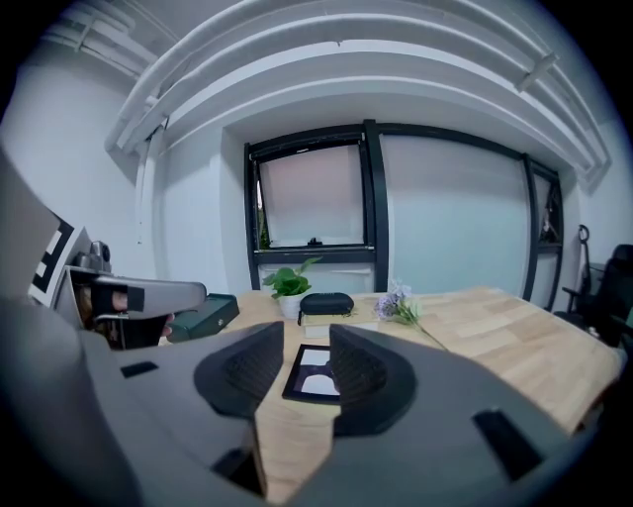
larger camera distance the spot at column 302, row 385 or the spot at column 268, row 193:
the spot at column 268, row 193
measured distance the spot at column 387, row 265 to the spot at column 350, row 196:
554 mm
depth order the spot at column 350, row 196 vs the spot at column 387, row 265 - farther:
the spot at column 350, row 196
